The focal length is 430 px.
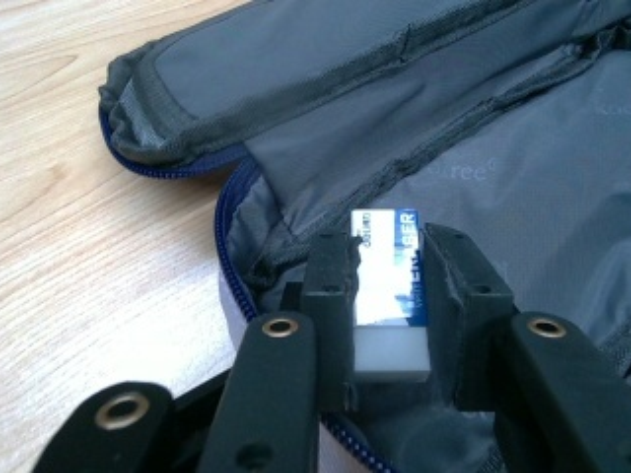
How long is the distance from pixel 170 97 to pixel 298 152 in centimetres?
5.1

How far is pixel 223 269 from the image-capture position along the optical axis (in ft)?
0.337

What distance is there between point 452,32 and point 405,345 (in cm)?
11.2

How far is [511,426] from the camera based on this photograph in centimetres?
6.8

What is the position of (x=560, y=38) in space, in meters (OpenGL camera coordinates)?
(0.104, 0.084, -0.173)

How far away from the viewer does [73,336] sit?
0.475ft

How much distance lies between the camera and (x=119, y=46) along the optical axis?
8.27 inches

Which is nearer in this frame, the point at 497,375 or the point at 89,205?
the point at 497,375

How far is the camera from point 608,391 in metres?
0.054

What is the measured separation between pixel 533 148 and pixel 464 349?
4.60 inches

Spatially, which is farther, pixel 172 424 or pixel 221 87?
pixel 221 87

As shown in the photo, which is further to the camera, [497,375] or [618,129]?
[618,129]

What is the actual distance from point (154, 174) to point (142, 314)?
0.048 metres

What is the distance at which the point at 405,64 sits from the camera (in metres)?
0.143

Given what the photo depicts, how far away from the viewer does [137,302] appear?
0.489 ft

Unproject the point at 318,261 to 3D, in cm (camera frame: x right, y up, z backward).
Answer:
(0.1, -0.5, -8.9)

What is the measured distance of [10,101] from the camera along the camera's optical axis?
0.196m

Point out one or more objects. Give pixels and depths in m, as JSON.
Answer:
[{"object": "small white eraser", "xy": [387, 296], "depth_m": 0.097}]
